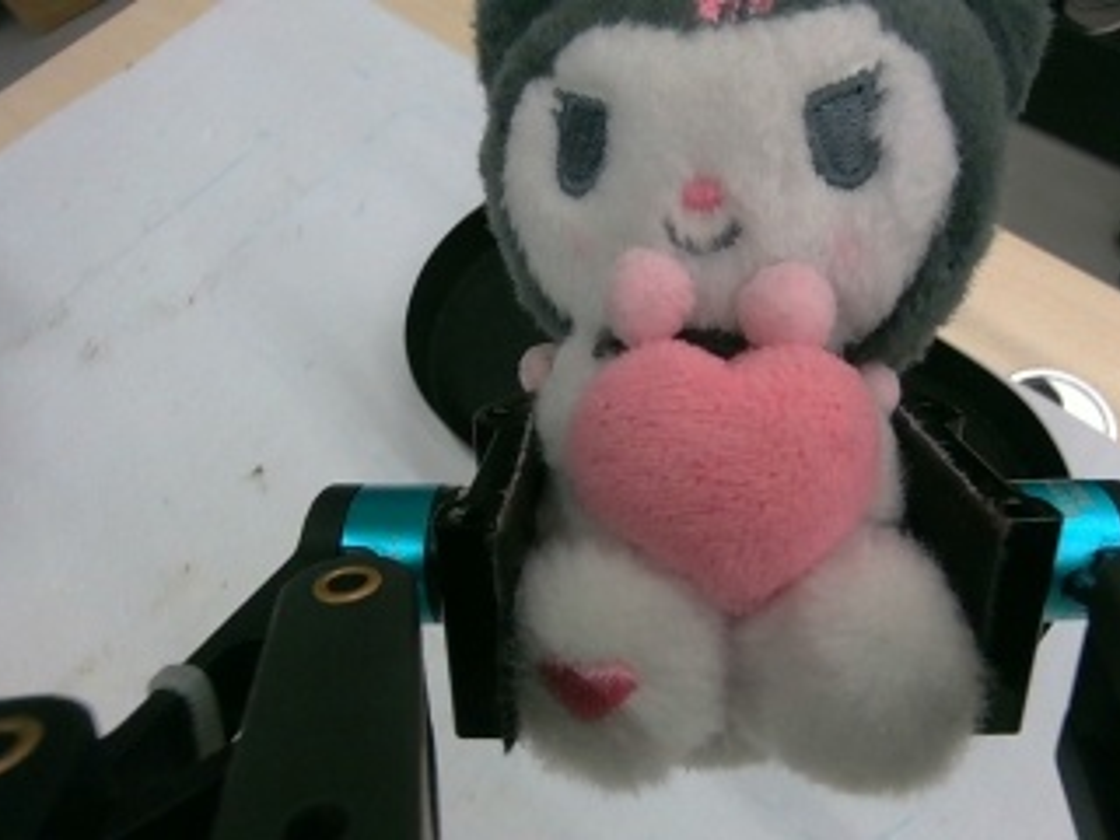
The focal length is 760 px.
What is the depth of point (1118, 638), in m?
0.066
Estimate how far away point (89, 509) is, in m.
0.349
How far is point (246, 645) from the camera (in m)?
0.071
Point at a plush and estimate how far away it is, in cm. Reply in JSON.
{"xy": [740, 148], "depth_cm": 7.6}
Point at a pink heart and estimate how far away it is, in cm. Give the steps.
Position in the image: (719, 446)
Opposite edges: (609, 365), (848, 530)
Span in the image = √((848 − 609)² + (530 − 365)²) = 290 px
Actual span ≈ 3.0 cm
Depth = focal length × actual span / span in the image = 760 × 3.0 / 290 = 7.9 cm
